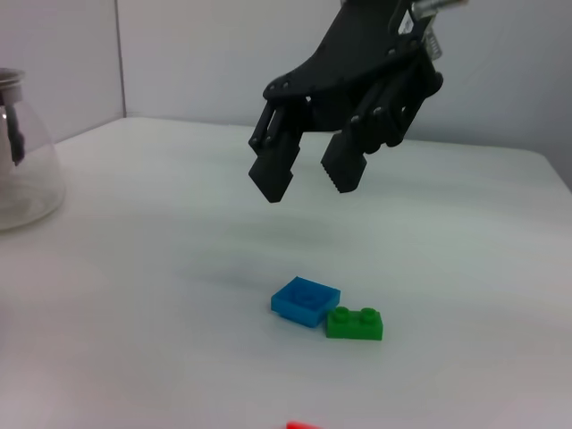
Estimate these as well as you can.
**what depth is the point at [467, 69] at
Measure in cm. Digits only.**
71.6

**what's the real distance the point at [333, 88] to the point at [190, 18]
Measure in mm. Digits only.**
555

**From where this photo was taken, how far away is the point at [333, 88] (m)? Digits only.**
0.268

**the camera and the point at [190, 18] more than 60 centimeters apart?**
yes

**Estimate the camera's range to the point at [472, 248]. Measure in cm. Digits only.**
43.0

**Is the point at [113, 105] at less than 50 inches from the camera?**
yes

